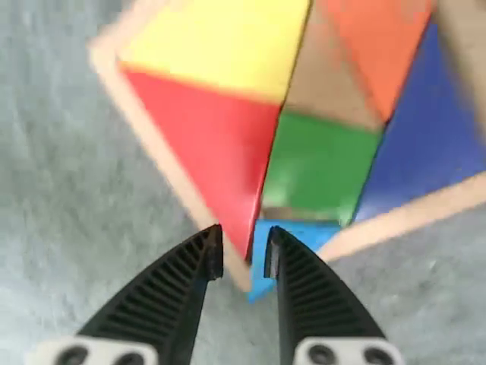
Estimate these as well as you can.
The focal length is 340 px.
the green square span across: 3.6 cm
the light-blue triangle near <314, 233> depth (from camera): 13.7 cm
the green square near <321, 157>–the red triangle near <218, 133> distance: 4.1 cm
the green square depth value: 12.6 cm
